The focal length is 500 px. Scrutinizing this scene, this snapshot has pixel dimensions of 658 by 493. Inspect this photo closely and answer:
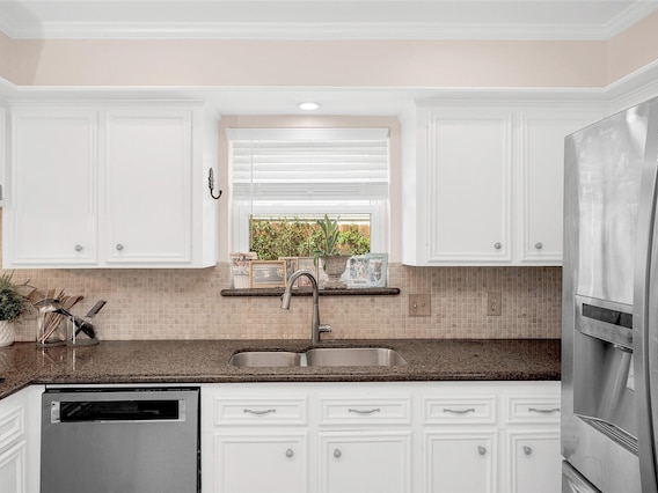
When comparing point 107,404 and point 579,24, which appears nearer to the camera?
point 107,404

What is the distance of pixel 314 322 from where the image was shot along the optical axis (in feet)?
8.26

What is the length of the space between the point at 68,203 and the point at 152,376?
0.93m

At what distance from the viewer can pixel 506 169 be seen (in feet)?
7.71

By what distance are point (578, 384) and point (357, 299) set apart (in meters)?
1.37

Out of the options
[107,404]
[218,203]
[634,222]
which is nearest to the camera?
[634,222]

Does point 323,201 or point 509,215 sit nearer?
point 509,215

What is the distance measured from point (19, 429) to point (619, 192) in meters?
2.14

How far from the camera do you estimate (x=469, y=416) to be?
2042 millimetres

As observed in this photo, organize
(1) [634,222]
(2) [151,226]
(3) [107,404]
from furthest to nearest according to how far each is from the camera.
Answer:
(2) [151,226], (3) [107,404], (1) [634,222]

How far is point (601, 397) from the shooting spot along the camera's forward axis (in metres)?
1.36

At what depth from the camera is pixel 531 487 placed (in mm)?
2036

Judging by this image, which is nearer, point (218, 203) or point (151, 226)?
point (151, 226)

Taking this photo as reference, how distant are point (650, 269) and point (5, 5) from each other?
2.53 metres

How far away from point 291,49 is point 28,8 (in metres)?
1.15

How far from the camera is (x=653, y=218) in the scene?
111 cm

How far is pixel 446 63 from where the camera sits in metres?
2.36

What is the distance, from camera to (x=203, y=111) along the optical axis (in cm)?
232

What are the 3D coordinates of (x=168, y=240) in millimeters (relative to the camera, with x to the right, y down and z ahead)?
(-743, -30, 2291)

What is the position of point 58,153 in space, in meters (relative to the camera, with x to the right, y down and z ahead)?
(-1.24, -0.43, 2.26)

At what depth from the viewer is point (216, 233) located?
2.67 meters

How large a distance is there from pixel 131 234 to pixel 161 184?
0.88ft

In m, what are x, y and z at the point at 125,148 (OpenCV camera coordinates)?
(-0.94, -0.45, 2.27)
